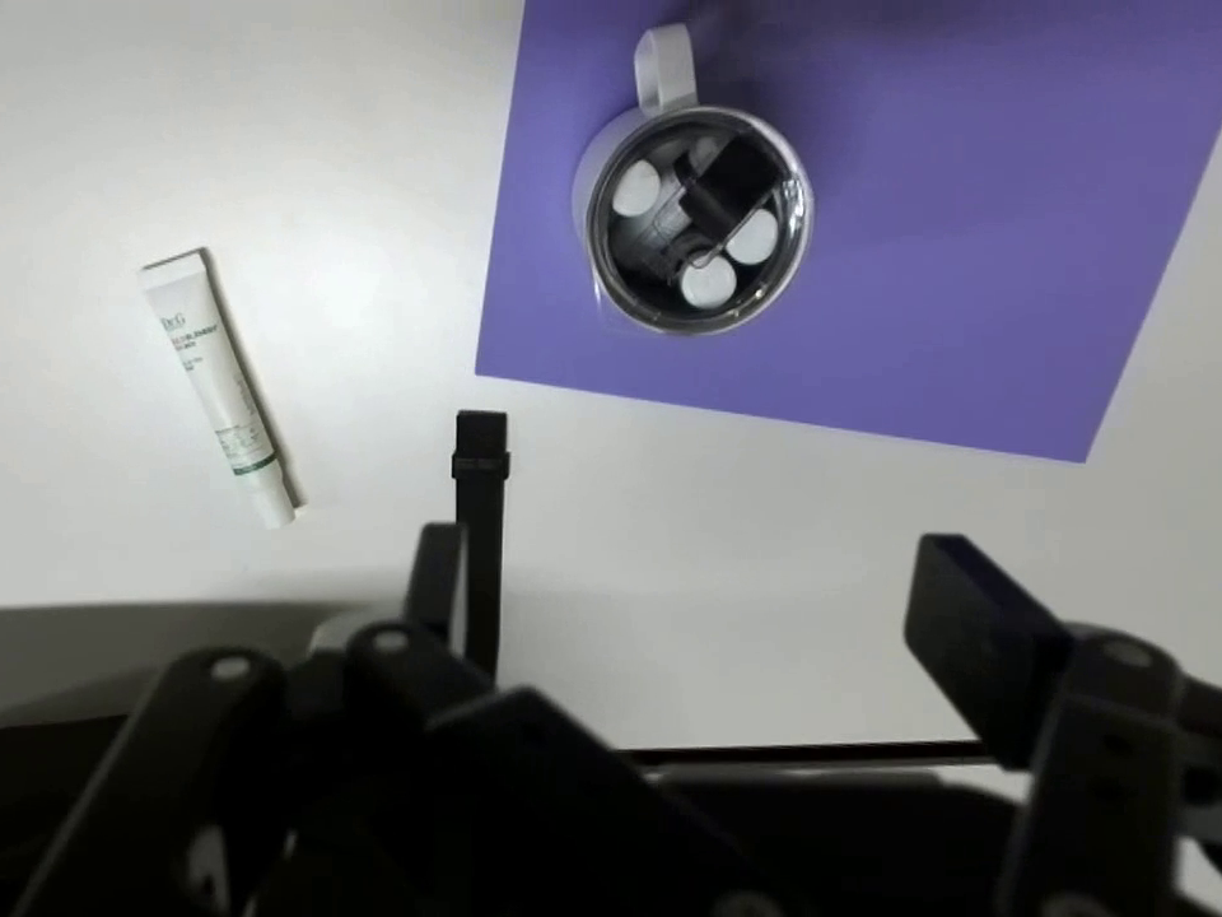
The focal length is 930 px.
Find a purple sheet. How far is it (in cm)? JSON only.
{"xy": [947, 280], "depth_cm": 46.2}
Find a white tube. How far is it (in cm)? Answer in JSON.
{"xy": [217, 381], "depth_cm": 46.1}
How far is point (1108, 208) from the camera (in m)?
0.45
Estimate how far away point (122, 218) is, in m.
0.45
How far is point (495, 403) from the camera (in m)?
0.48
